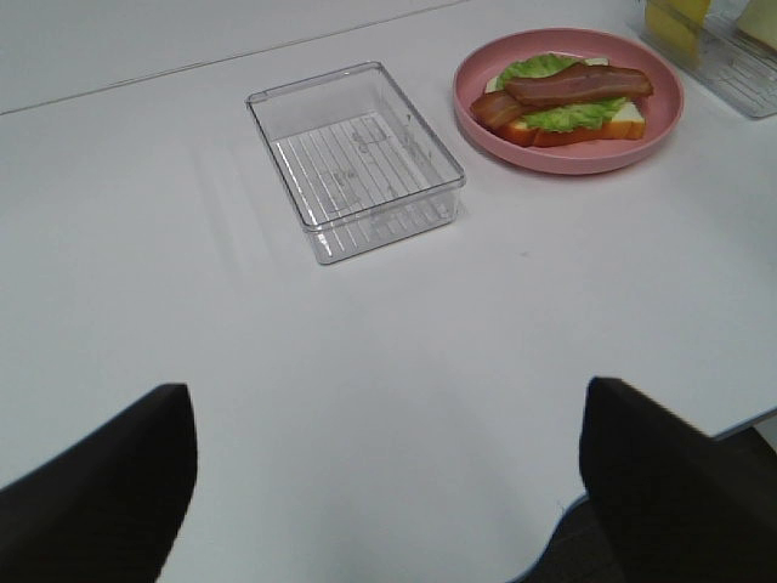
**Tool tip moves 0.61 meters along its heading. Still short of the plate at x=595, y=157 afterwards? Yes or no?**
No

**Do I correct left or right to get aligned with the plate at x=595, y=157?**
Right.

